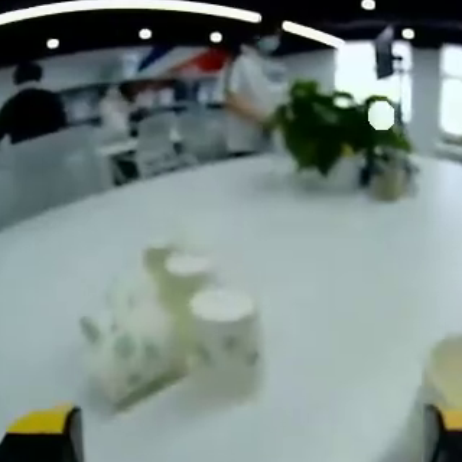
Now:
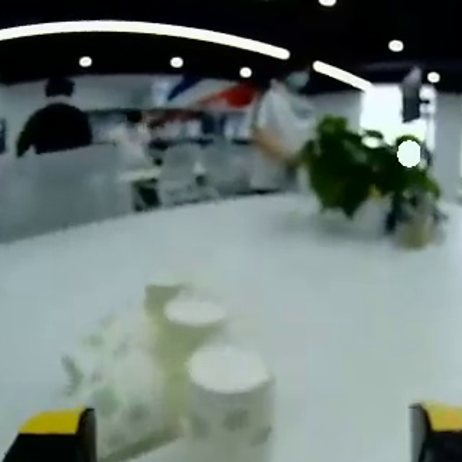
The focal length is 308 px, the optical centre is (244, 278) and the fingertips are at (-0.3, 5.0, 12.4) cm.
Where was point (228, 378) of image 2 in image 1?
[223, 312]
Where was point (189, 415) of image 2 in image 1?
[195, 348]
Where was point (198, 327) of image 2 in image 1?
[194, 276]
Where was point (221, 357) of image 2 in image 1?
[215, 297]
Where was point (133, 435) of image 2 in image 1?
[148, 374]
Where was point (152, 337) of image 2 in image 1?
[155, 290]
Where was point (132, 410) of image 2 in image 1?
[146, 352]
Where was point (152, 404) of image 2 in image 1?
[162, 346]
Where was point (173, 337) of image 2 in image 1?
[173, 288]
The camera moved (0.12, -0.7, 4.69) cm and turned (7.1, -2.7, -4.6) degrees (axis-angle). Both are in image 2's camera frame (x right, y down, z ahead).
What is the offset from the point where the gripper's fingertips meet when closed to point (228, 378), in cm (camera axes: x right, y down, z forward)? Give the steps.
Same point in image 1: (223, 312)
Lens distortion: too large to triangulate
Estimated depth ~ 16.7 cm
Right of the camera ~ -0.9 cm
Down from the camera ~ 5.6 cm
From the fingertips = (right, down, depth) - fingertips = (-0.9, 5.6, 16.7) - (-0.3, 5.0, 12.4) = (-0.6, 0.6, 4.3) cm
Between the fingers? no
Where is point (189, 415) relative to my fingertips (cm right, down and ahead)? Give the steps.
Same point in image 1: (195, 348)
Lens distortion: too large to triangulate
Estimated depth ~ 17.5 cm
Right of the camera ~ -3.4 cm
Down from the camera ~ 8.4 cm
From the fingertips = (right, down, depth) - fingertips = (-3.4, 8.4, 17.5) - (-0.3, 5.0, 12.4) = (-3.1, 3.4, 5.1) cm
Between the fingers? no
